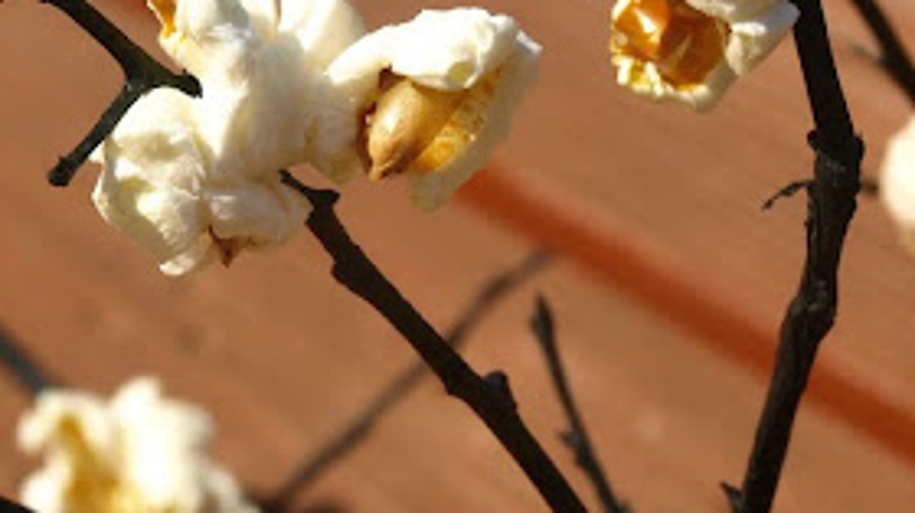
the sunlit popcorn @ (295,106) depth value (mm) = 288
